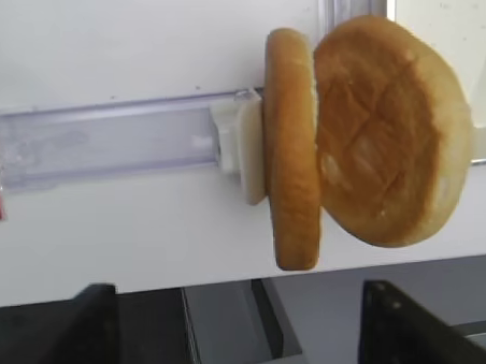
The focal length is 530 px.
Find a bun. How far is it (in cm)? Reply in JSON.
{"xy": [397, 129], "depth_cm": 18.4}
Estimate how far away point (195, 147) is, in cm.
24.9
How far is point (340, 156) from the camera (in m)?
0.22
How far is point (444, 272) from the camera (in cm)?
57.1
